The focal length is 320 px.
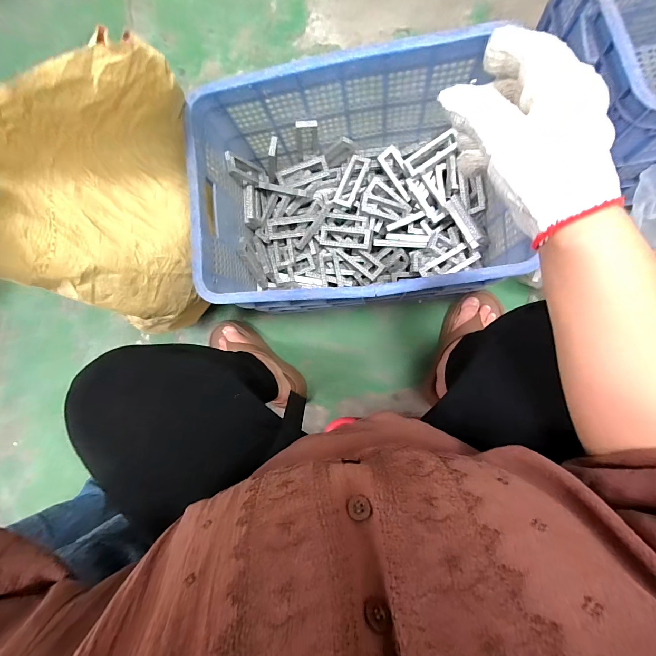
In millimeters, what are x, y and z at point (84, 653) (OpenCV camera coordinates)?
(-103, 137, 133)

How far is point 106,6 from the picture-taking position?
34.24 inches

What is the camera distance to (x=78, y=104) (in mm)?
327

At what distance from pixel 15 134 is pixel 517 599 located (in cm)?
51.7

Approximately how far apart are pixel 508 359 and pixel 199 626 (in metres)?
0.32

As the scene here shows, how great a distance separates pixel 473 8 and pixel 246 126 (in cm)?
57.9

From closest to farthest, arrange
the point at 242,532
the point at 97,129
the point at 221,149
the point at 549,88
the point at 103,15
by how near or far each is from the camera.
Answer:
the point at 242,532, the point at 549,88, the point at 97,129, the point at 221,149, the point at 103,15

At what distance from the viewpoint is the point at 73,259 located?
0.36m

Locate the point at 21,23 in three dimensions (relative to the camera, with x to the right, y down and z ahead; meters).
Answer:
(-0.903, -0.895, 0.929)

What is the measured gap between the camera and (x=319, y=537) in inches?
6.44

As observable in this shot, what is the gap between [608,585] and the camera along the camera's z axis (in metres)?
0.13

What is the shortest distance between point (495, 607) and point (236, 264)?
607 millimetres

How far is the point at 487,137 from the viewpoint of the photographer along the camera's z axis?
0.21 m

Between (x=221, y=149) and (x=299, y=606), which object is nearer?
(x=299, y=606)

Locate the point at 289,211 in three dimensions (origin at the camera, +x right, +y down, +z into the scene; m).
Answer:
(-0.085, -0.255, 0.693)

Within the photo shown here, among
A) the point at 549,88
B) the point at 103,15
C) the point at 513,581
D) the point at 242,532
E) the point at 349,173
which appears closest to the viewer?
the point at 513,581

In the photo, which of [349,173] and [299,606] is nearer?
[299,606]

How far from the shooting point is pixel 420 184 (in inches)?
26.32

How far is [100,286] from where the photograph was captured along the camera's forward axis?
407mm

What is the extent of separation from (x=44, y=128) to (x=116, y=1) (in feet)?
3.00

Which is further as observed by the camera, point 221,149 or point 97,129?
point 221,149

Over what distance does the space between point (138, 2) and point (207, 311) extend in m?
0.84

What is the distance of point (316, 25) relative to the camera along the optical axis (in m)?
0.76
